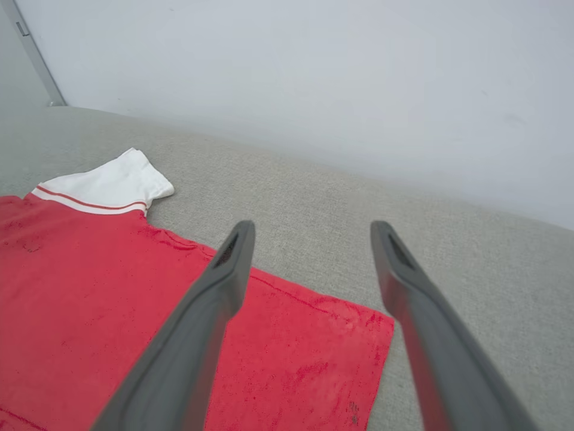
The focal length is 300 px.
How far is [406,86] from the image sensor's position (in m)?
0.474

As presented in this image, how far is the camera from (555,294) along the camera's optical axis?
0.269 m

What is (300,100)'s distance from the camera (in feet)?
1.906

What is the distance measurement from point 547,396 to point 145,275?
35.5cm

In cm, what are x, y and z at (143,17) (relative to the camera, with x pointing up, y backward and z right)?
(42.6, -63.2, -30.7)

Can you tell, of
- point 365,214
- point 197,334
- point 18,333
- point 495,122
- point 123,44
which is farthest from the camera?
point 123,44

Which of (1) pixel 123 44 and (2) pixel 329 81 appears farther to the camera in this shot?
(1) pixel 123 44

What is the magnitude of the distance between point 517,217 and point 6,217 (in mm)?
650

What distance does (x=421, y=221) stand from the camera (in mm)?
348

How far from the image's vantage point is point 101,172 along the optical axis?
41.5 centimetres

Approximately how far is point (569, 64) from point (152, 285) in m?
0.585

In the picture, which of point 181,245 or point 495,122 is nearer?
point 181,245

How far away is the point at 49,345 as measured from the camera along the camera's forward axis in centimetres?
24.5

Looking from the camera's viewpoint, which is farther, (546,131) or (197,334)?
(546,131)

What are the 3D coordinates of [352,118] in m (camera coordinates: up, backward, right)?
(0.186, -0.552, 0.126)

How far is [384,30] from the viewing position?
1.444 ft

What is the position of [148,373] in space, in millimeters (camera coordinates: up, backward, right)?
(-31, -59, -27)

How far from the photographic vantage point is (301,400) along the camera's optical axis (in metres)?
0.209

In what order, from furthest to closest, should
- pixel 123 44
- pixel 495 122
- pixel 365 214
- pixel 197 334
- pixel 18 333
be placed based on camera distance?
1. pixel 123 44
2. pixel 495 122
3. pixel 365 214
4. pixel 18 333
5. pixel 197 334

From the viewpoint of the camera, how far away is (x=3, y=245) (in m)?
0.324

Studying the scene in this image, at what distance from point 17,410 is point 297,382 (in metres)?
0.205

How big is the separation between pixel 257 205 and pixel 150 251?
0.417 feet

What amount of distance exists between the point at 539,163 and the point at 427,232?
297mm
